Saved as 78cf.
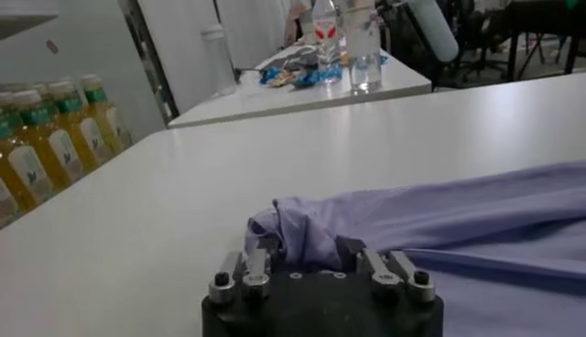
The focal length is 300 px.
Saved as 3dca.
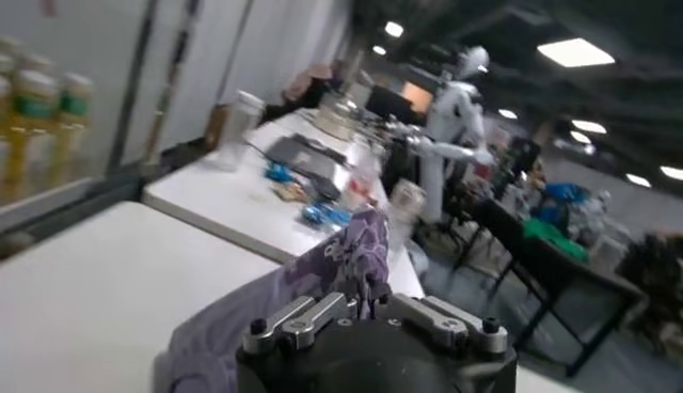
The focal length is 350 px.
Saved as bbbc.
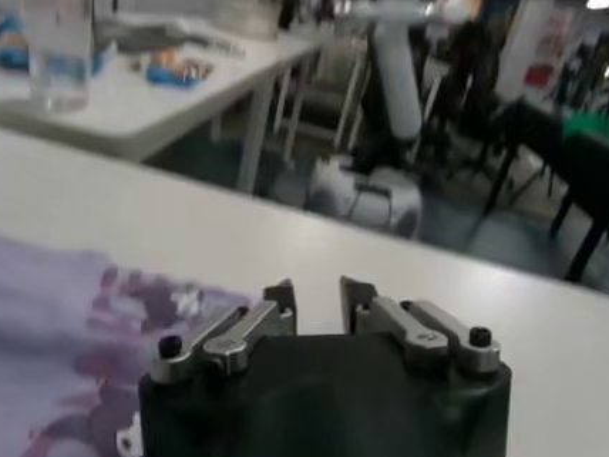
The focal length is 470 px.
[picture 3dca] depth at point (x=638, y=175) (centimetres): 663.6
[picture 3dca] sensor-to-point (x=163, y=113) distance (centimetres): 67.2
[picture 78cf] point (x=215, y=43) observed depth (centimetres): 86.7
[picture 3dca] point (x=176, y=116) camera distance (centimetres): 237.4
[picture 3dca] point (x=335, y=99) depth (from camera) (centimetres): 220.5
